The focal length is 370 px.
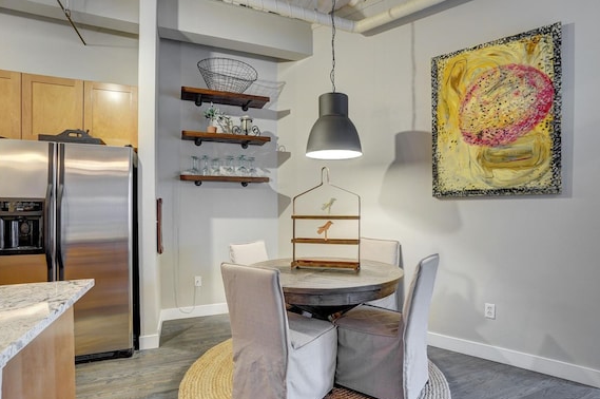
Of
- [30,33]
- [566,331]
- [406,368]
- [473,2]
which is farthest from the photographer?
[30,33]

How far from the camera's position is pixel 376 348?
219 cm

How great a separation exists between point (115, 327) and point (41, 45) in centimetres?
272

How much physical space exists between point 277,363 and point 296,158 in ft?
9.09

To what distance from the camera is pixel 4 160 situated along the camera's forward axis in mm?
2730

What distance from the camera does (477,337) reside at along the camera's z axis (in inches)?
113

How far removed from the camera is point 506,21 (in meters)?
2.77

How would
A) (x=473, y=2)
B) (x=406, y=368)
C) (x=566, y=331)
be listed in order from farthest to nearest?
1. (x=473, y=2)
2. (x=566, y=331)
3. (x=406, y=368)

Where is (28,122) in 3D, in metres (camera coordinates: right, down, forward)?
(-2.27, -0.64, 3.22)

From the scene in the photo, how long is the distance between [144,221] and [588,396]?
343cm

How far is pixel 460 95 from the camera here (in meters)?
2.97

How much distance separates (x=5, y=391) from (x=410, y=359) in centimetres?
183

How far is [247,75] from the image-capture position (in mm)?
4396

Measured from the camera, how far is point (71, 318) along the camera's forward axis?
1.52 metres

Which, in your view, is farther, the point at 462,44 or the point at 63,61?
the point at 63,61

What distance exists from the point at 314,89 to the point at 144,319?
113 inches

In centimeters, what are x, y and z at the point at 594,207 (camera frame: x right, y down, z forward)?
(193, 5, 235)

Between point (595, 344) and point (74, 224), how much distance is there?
148 inches

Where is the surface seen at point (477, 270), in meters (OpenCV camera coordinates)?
(1.42, 0.57, 2.89)

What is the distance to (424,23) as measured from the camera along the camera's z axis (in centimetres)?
324

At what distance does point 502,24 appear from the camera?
279 cm

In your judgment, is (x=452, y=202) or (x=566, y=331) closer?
(x=566, y=331)

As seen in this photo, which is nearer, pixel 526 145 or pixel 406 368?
pixel 406 368
